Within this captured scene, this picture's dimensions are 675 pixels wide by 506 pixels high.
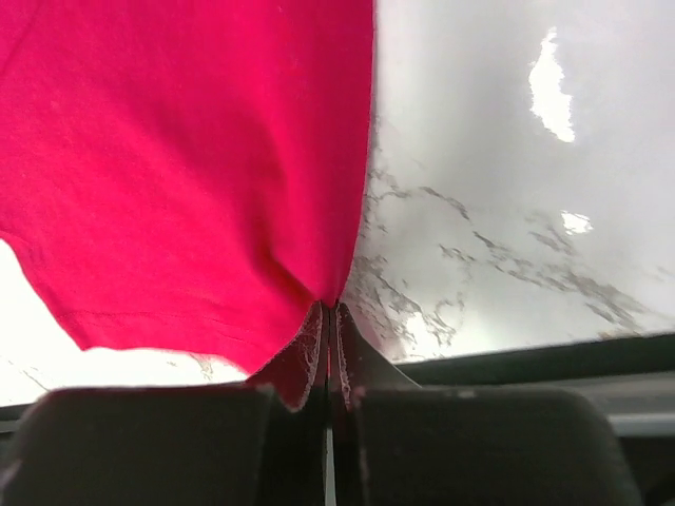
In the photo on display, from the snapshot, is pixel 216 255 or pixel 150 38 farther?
pixel 216 255

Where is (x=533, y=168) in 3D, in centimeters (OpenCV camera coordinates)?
(5.5, -2.4, 11.5)

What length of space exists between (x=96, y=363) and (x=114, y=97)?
0.17 m

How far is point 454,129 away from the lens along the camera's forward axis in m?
0.12

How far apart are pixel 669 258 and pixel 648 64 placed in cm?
5.6

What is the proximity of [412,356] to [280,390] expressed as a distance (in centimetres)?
10.1

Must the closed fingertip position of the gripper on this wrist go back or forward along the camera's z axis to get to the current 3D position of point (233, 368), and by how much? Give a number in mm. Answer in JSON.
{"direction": "forward", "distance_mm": 52}

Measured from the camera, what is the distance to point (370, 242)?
0.468ft

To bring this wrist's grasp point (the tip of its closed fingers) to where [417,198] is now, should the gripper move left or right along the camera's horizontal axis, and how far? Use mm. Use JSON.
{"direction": "right", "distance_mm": 27}

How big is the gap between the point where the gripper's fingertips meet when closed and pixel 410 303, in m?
0.03

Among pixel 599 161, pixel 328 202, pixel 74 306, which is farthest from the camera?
pixel 74 306

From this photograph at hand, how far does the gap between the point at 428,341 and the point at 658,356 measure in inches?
2.96

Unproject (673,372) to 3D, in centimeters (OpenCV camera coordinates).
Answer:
(11.4, 4.0, 13.7)

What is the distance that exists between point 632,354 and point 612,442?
5.23 inches

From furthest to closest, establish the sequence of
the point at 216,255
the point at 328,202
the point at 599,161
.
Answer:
the point at 216,255, the point at 328,202, the point at 599,161

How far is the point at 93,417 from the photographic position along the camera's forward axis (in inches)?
1.30

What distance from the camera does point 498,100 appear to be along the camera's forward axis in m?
0.11

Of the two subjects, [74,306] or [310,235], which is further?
[74,306]

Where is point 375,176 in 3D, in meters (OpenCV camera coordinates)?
(0.013, -0.024, 0.129)

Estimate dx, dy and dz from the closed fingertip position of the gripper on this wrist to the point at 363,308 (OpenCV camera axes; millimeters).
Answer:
(13, 0, 10)

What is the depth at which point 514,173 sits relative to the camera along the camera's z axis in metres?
0.12

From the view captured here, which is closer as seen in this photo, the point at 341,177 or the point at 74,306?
the point at 341,177

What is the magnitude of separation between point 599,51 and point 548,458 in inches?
4.05

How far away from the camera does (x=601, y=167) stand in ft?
0.36

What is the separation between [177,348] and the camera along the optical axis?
203 millimetres

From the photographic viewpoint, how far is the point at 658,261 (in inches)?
4.68

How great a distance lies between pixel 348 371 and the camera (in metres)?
0.08
